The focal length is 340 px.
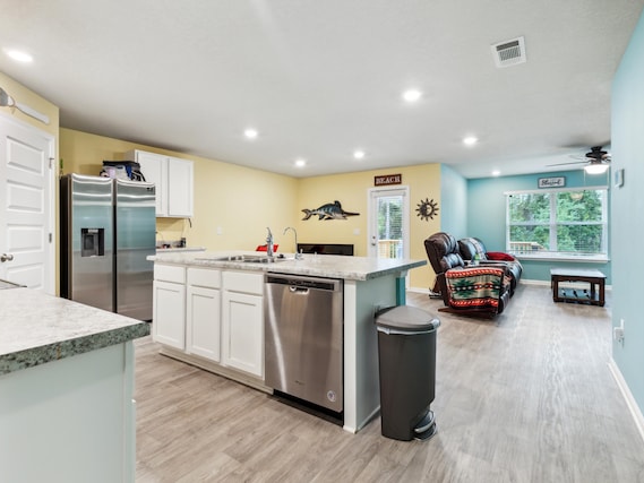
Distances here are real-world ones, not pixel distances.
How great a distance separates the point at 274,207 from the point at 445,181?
3.49m

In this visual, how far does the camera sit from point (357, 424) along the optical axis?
1.98 meters

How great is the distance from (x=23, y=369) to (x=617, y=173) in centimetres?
344

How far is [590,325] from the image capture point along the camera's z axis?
13.8 ft

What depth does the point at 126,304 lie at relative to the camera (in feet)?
13.5

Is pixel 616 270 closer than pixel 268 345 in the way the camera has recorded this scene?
No

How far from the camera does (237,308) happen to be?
8.29 ft

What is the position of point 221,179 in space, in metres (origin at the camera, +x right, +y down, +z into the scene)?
(-1.83, -1.12, 6.13)

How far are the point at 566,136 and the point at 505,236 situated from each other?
351 cm

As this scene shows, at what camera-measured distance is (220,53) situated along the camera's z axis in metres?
2.49

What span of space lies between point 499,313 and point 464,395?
2.62 meters

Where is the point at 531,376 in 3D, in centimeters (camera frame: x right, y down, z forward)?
(168, 108, 276)

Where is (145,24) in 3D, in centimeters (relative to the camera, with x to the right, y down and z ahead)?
(-112, -138, 214)

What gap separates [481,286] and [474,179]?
15.2 feet

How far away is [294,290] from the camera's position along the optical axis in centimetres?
220

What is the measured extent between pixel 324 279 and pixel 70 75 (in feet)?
9.04

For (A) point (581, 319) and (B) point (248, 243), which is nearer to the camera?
(A) point (581, 319)

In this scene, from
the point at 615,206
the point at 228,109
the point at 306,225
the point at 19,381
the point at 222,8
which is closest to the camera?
the point at 19,381

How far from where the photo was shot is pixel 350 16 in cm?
207

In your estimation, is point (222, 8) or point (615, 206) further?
point (615, 206)

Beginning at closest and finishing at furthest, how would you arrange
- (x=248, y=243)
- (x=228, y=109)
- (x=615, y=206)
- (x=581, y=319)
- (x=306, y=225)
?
(x=615, y=206), (x=228, y=109), (x=581, y=319), (x=248, y=243), (x=306, y=225)

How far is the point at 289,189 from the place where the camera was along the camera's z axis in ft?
25.5

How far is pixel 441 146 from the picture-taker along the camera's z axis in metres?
5.14
